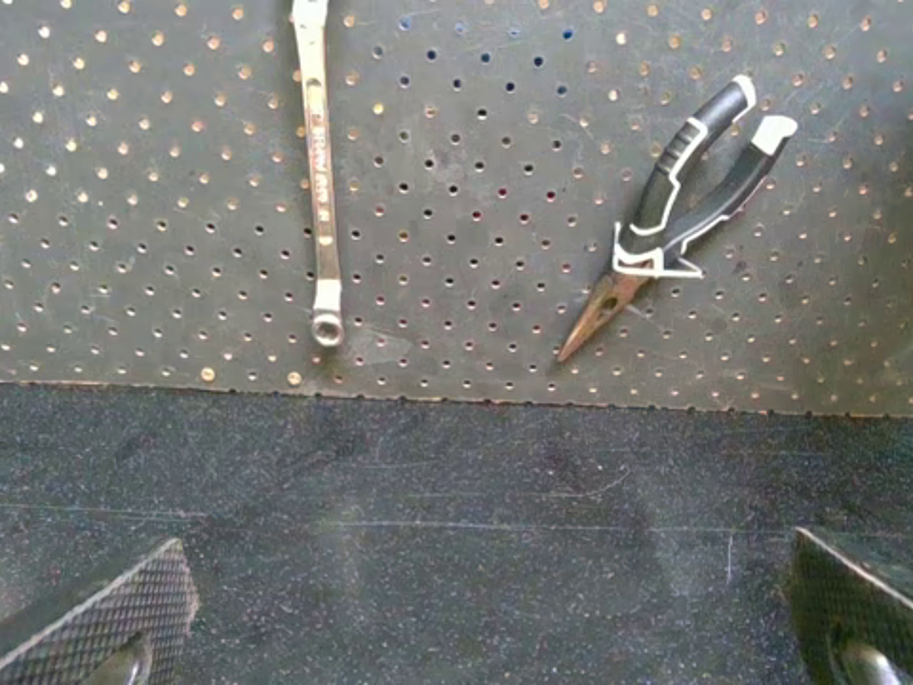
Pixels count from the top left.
1. Is the gripper going to be short of the silver wrench even after moving 400 millimetres in the direction it points?
no
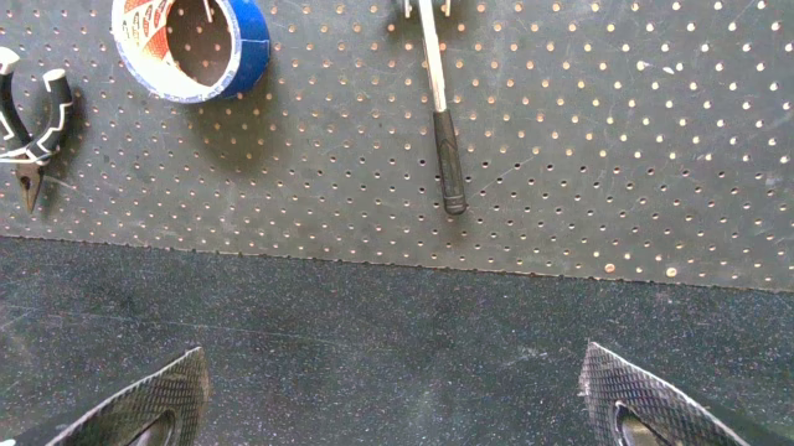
2. Is the gripper going to be short of the tape roll even after moving 400 millimetres in the direction it points?
no
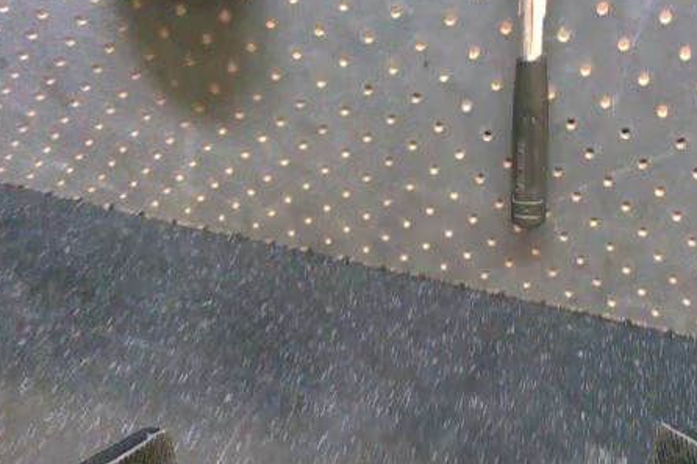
3. Is the gripper going to be short of the pegboard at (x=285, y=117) even after moving 110 millimetres in the direction it points?
yes
